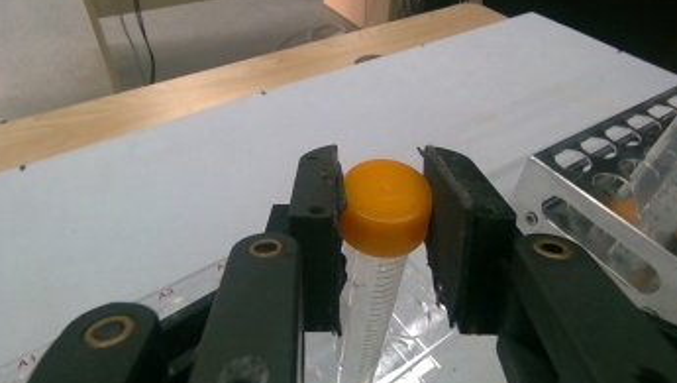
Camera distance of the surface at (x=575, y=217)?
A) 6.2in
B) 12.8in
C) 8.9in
C
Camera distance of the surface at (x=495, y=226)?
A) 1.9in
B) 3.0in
B
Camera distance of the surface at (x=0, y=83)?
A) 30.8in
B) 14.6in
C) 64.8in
C
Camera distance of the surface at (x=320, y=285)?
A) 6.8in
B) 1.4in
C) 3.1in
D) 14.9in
C
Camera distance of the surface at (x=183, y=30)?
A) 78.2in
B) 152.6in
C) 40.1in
A
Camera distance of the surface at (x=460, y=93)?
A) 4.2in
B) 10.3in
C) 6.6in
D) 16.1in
D
